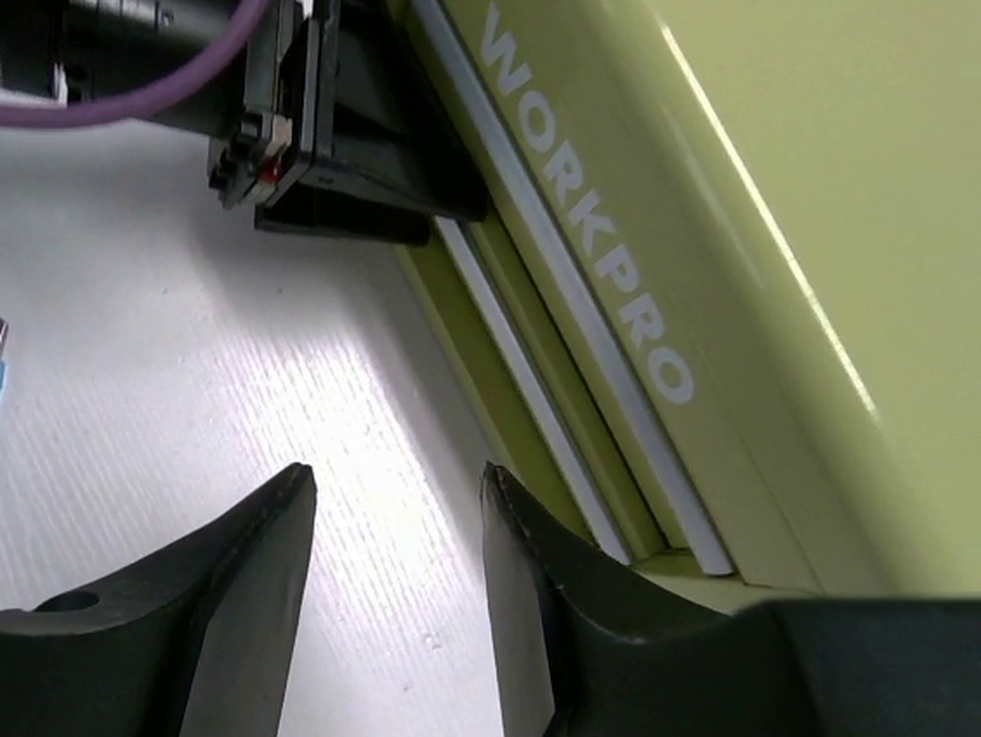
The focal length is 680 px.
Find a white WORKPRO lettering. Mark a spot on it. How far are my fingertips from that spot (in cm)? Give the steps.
Where the fingertips would meet: pixel (397, 482), depth ≈ 14.9 cm
White WORKPRO lettering: pixel (665, 369), depth ≈ 19.7 cm
Ahead = object depth - fingertip depth = 19.7 - 14.9 = 4.8 cm
Right of the fingertips ≈ 7.6 cm
Down from the fingertips ≈ -2.7 cm
Total distance = √(ahead² + right² + down²) = √(4.8² + 7.6² + (-2.7)²) = 9.4 cm
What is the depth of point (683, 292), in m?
0.18
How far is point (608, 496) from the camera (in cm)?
27.2
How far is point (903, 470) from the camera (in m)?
0.15
